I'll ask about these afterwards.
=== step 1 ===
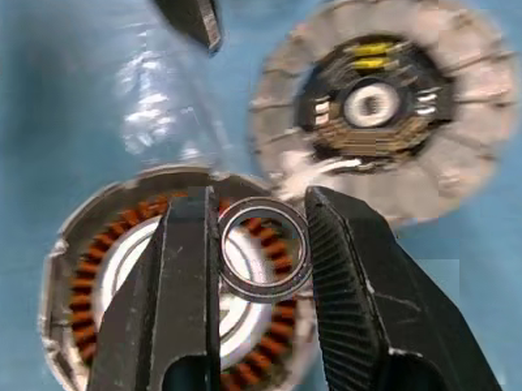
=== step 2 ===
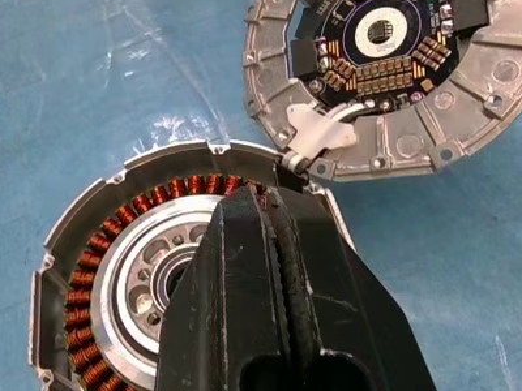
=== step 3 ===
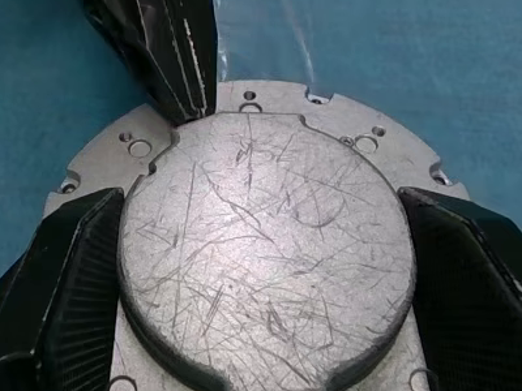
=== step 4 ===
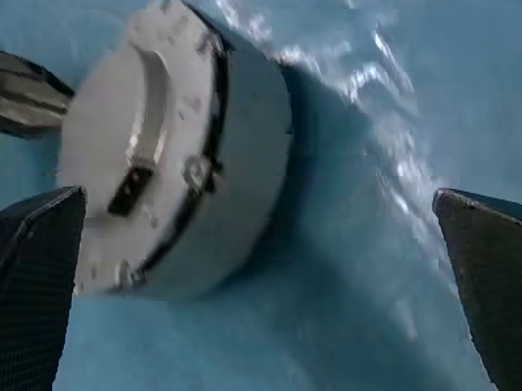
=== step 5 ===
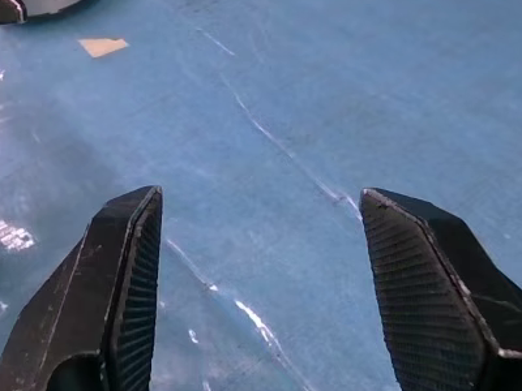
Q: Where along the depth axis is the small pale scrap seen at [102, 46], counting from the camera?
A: 31.3 cm
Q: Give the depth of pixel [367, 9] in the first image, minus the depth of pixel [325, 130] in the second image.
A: 4.6 cm
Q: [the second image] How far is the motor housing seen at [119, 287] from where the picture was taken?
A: 14.5 cm
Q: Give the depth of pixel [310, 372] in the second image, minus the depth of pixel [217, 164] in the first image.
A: -17.4 cm
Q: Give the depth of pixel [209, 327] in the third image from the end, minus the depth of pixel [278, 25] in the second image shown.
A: -9.3 cm
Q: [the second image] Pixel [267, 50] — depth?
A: 17.1 cm
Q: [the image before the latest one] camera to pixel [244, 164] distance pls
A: 13.6 cm
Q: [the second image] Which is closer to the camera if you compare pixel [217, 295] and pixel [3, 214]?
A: pixel [217, 295]
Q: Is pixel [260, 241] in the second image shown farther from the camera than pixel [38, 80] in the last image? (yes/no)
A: no
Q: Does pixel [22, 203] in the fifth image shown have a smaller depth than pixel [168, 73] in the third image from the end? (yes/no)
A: no
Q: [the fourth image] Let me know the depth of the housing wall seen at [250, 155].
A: 13.7 cm
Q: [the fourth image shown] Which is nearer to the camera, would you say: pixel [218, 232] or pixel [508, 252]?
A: pixel [508, 252]
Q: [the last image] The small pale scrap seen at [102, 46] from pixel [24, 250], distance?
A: 15.5 cm
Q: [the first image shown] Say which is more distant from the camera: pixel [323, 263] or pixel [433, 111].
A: pixel [433, 111]
